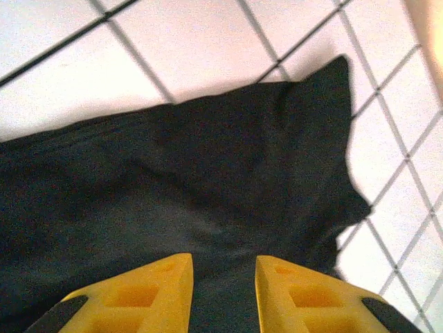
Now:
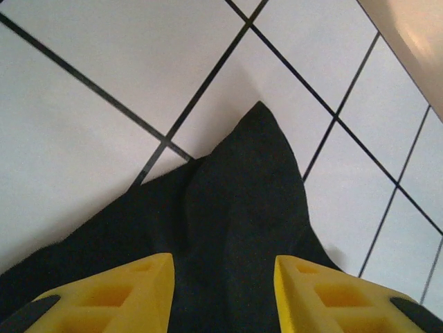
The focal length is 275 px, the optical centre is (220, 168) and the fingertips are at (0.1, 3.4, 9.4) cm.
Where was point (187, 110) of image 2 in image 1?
[292, 49]
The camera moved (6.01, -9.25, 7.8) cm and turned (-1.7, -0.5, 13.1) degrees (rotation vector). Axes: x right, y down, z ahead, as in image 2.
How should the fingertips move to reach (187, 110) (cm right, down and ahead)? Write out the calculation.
Match in image 1: (292, 49)
Lens distortion: small
Corrected for the turn = (292, 49) rotated by (1.7, 0.5, -13.1) degrees = (265, 25)
Parallax in y = 25 - 110 = -85 px
Pixels from centre = 25 - 168 = -143 px
Depth = (focal length * move down - pixels from centre * move ahead) / parallax = (275 * (-9.25) - (-143) * 7.8) / (-85) = (-2543.75 - (-1115.4)) / (-85) = -1428.35 / (-85) = 16.8 cm
Right of the camera = (x - centre x) * depth / focal length = (187 - 220) * 16.8 / 275 = -2.0 cm
Down from the camera = (y - centre y) * depth / focal length = (110 - 168) * 16.8 / 275 = -3.5 cm
Offset = (right, down, depth) - fingertips = (-2.0, -3.5, 16.8) - (0.1, 3.4, 9.4) = (-2.1, -6.9, 7.4) cm
Is that point where the fingertips would close? no
